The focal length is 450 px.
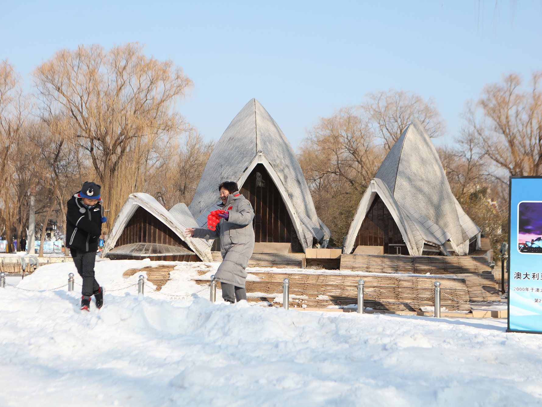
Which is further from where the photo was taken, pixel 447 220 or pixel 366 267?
pixel 447 220

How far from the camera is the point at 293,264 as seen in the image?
1390 cm

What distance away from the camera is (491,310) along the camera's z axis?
7.90 meters

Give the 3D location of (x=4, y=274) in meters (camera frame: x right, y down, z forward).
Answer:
(-5.55, 1.47, 9.52)

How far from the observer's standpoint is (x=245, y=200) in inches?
222

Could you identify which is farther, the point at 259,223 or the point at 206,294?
the point at 259,223

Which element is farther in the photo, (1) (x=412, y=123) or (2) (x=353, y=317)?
(1) (x=412, y=123)

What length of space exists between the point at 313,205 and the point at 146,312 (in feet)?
50.4

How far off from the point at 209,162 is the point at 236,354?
1766cm

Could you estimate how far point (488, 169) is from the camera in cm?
2845

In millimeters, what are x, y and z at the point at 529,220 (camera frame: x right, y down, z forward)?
(3057, 205, 5262)

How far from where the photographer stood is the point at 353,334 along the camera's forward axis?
4.24 meters

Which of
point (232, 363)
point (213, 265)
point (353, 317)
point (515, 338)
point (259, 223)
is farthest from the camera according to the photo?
point (259, 223)

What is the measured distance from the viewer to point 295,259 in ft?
46.5

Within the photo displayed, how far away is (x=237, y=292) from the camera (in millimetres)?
5901

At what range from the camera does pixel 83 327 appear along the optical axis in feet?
13.1

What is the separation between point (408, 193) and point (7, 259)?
1896 cm

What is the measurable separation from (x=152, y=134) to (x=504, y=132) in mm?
19331

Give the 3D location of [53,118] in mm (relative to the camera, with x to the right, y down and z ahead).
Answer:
(-10590, -4126, 22179)

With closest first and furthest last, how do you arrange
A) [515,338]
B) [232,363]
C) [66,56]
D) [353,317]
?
[232,363] < [515,338] < [353,317] < [66,56]

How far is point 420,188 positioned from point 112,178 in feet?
48.0

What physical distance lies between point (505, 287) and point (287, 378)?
16167 millimetres

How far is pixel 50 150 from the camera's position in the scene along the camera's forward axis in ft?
90.5
